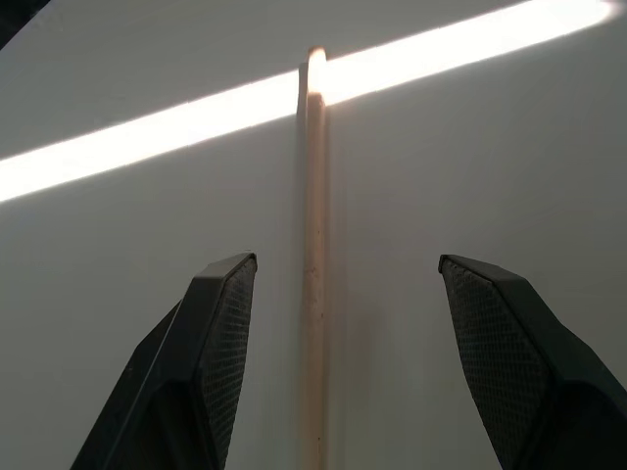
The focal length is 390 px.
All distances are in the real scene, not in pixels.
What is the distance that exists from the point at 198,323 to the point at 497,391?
0.057 m

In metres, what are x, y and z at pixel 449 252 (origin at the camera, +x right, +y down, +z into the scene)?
(0.046, 0.006, 0.130)

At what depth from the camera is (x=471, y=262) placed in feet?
0.303

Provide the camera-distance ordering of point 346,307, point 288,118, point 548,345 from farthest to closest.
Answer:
point 288,118 → point 346,307 → point 548,345

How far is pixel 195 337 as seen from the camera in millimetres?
64

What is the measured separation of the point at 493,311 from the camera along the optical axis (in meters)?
0.074

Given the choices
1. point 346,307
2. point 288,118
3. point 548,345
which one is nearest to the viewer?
point 548,345

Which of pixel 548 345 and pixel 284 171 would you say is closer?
pixel 548 345

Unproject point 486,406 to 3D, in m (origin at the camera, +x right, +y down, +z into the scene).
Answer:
(0.035, 0.035, 0.077)

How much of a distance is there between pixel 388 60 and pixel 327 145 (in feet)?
0.184

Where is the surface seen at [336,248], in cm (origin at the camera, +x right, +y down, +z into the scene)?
(0.9, 0.5, 14.3)

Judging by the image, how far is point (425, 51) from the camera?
0.182m

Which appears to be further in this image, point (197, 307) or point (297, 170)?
point (297, 170)

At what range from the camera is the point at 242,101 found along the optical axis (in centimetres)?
19.1

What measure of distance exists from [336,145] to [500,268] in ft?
0.327

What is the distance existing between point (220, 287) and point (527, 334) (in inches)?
2.17

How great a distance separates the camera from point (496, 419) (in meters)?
0.073

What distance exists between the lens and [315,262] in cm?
13.9

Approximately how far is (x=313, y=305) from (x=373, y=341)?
0.024 metres

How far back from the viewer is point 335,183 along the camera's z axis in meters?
0.158

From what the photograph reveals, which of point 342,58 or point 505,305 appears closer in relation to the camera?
point 505,305

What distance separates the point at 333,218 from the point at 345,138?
0.134 feet

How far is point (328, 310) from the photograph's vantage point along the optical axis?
0.432ft
